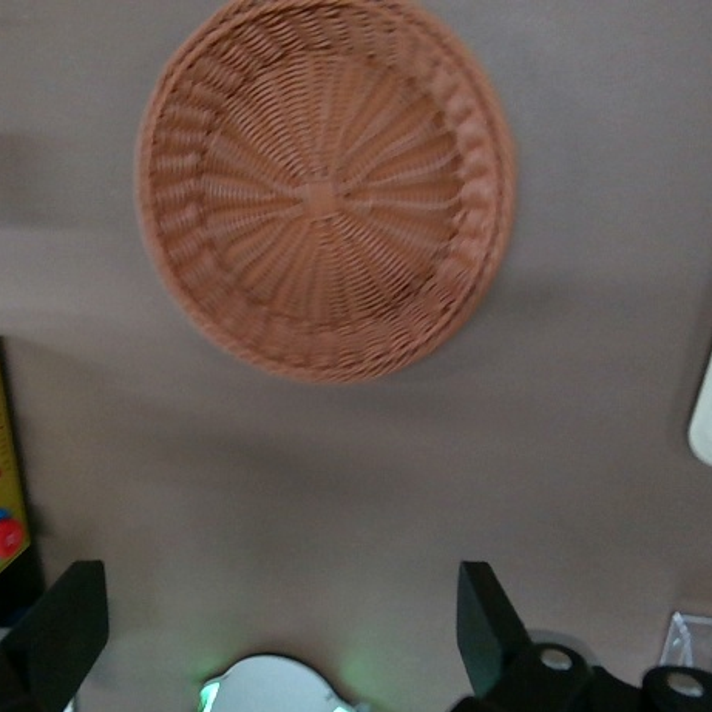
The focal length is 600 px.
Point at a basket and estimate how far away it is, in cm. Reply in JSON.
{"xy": [325, 183], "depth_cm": 49.4}
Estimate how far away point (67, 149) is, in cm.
53.6
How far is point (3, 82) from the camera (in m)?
0.53
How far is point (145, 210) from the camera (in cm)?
48.7
